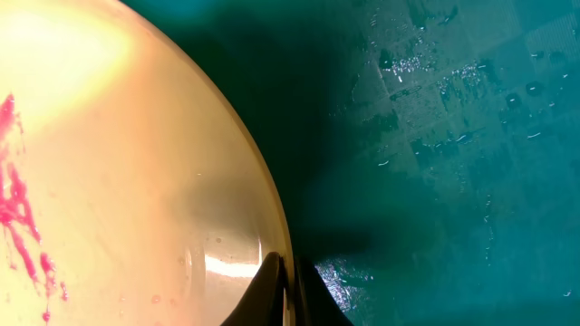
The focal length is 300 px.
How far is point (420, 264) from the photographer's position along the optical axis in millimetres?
99

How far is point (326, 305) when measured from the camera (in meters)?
0.06

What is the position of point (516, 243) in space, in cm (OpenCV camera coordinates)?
(7.4, 2.6, 9.4)

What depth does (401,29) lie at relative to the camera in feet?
0.27

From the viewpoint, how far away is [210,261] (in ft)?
0.36

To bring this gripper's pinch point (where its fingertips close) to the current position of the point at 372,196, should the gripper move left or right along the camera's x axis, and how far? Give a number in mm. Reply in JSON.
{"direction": "right", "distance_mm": 28}

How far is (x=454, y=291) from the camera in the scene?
10.0cm

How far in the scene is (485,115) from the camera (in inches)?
3.36

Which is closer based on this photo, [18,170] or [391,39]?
[391,39]

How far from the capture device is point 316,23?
0.08 meters

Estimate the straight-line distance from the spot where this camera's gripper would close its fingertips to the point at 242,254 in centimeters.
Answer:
1.9

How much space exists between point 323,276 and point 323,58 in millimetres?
74

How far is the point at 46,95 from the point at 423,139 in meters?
0.13

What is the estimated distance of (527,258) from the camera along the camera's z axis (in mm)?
95

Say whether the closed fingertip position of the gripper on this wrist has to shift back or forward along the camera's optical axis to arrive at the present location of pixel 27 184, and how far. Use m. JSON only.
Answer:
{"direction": "forward", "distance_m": 0.020}

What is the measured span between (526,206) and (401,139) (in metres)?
0.04

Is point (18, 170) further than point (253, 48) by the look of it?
Yes

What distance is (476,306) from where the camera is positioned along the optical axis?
0.330 feet

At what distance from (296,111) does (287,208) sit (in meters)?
0.03

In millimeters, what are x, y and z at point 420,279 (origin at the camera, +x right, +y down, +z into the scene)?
(46, 41, 101)

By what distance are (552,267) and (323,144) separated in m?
0.09

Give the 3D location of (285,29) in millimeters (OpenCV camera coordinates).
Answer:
(0, -39, 85)

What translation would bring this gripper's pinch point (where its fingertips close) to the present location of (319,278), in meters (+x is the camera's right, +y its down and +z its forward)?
(0.008, -0.005, -0.021)

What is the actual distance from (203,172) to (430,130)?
74mm

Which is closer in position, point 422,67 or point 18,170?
point 422,67
